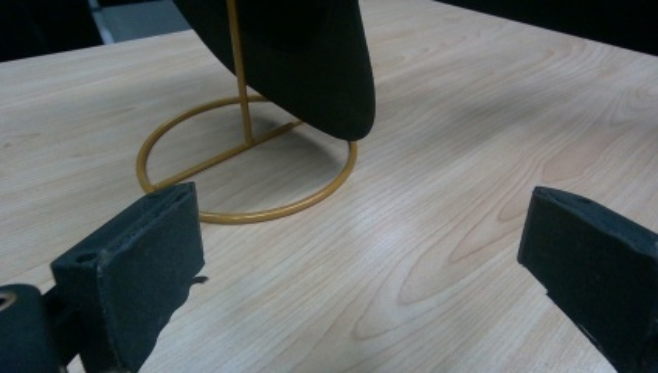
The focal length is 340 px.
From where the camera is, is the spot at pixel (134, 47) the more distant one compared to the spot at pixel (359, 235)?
yes
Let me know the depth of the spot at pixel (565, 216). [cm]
6.8
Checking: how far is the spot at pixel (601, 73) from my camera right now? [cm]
38.0
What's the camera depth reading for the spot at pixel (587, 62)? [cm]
40.4
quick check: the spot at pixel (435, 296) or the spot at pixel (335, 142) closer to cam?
spot at pixel (435, 296)
